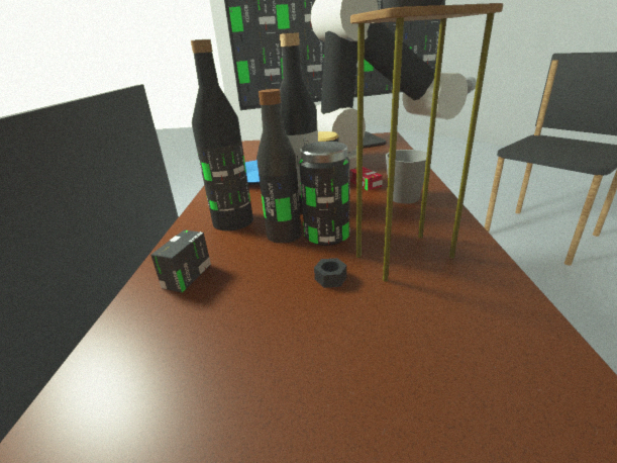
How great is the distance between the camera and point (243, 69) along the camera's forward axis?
912 mm

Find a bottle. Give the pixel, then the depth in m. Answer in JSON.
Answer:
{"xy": [219, 146], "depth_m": 0.545}

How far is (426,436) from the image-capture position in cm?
28.4

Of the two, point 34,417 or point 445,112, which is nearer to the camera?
point 34,417

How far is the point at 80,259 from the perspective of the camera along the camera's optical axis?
0.807 m

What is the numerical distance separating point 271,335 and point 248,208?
28.9cm

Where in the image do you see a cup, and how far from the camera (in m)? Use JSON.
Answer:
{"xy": [408, 175], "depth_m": 0.637}

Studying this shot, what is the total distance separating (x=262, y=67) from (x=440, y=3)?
672mm

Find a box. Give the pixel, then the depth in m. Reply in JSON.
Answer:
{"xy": [368, 178], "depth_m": 0.730}

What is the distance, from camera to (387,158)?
2.135 ft

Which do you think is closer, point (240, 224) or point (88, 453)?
point (88, 453)

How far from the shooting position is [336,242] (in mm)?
546

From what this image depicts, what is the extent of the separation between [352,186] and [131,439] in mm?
601

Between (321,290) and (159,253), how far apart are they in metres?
0.218

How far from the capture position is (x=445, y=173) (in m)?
2.735

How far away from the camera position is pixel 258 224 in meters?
0.631

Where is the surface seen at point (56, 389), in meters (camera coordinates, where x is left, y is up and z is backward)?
(0.250, -0.157, -0.342)

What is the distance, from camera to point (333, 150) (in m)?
0.492

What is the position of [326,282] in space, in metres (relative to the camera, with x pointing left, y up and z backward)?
(-0.024, -0.067, -0.455)

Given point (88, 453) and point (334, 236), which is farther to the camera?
point (334, 236)
